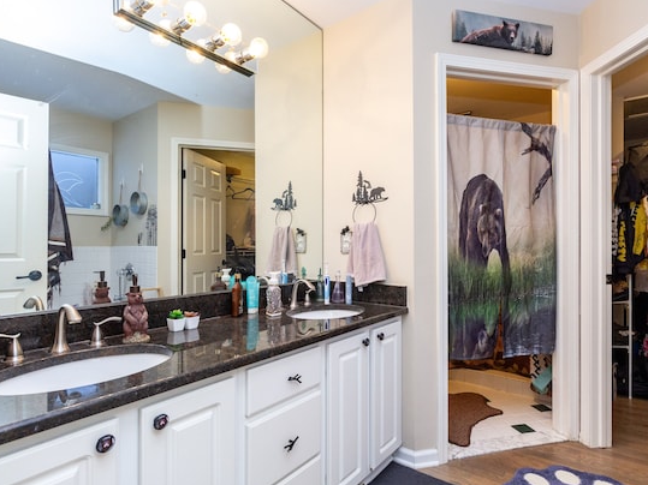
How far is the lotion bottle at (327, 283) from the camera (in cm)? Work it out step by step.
Edge pixels: (327, 262), (326, 304)
True size: about 25.2 cm
Size in pixels = sqrt((327 - 326)^2 + (304 - 262)^2) = 42 px
Focal length: about 380 px
Depth = focal length * true size / size in pixels = 380 * 25.2 / 42 = 228.0 cm
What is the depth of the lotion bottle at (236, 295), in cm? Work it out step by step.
Edge pixels: (236, 273), (237, 316)
True size: about 21.3 cm
Size in pixels = sqrt((237 - 236)^2 + (316 - 273)^2) = 43 px
Depth = focal length * true size / size in pixels = 380 * 21.3 / 43 = 188.2 cm
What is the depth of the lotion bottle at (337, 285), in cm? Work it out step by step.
Edge pixels: (338, 270), (337, 303)
True size: about 19.9 cm
Size in pixels = sqrt((338 - 337)^2 + (303 - 270)^2) = 33 px
Depth = focal length * true size / size in pixels = 380 * 19.9 / 33 = 229.2 cm
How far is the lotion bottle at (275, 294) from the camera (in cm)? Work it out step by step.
Edge pixels: (274, 271), (274, 317)
True size: about 23.2 cm
Size in pixels = 317 - 271 = 46 px
Depth = focal length * true size / size in pixels = 380 * 23.2 / 46 = 191.7 cm
